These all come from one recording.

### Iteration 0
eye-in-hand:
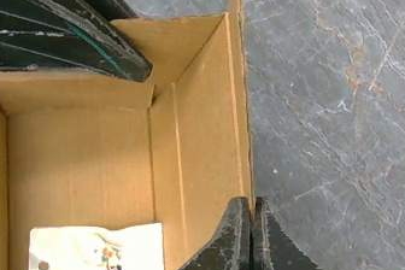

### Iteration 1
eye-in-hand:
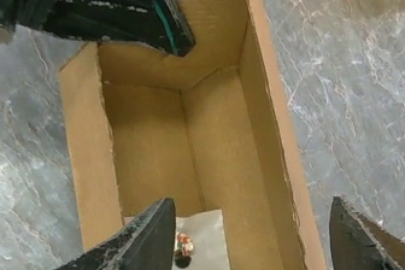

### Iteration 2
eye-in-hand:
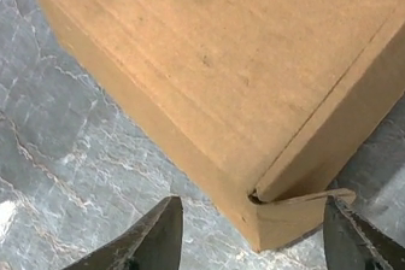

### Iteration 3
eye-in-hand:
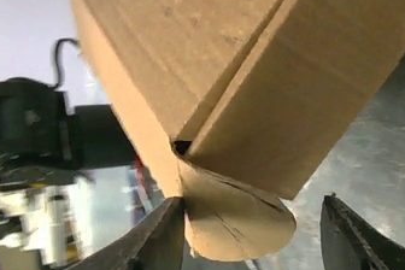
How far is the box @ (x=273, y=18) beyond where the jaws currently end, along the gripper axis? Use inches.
1 in
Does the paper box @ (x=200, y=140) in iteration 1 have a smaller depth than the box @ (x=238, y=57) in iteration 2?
no
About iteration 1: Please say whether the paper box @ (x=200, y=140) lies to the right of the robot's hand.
no
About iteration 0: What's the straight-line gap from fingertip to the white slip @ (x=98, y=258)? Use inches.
6 in
